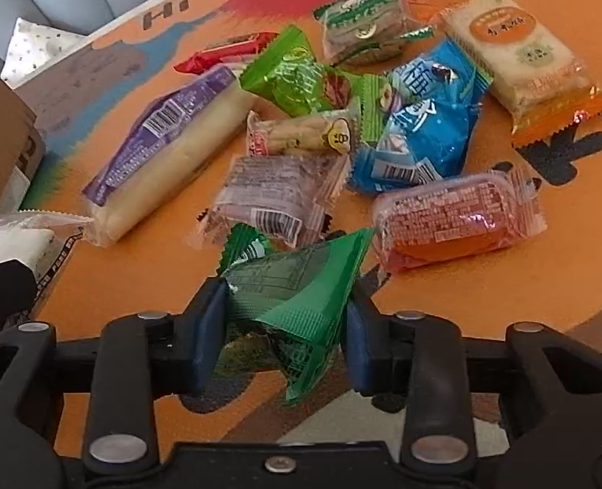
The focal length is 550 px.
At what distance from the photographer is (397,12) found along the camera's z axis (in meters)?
0.252

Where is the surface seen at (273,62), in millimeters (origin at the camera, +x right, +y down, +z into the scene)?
(-13, -88, 257)

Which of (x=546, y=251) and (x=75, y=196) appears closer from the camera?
(x=546, y=251)

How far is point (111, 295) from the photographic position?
0.813ft

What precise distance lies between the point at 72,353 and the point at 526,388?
0.075 m

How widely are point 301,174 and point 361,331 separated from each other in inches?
4.76

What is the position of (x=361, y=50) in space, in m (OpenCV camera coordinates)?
(0.031, -0.095, 0.258)

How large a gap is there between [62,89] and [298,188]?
1.045 feet

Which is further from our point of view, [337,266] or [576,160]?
[576,160]

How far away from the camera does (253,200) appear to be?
0.211 meters

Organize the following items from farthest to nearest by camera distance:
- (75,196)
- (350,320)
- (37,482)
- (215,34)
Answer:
(215,34) > (75,196) > (350,320) > (37,482)

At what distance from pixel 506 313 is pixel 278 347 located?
0.083 m

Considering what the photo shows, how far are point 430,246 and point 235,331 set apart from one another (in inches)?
3.15

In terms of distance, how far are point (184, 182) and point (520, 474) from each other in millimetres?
240

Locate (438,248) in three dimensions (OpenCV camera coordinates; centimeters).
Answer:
(4.6, 0.2, 18.2)

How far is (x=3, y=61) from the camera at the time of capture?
2.541ft

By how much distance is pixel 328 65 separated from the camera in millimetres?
258

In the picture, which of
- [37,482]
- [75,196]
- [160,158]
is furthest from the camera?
[75,196]

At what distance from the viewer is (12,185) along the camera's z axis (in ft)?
1.047

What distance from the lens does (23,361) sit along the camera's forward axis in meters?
0.077

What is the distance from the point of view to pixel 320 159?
0.225 meters

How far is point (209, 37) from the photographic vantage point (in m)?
0.372

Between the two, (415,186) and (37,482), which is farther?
(415,186)
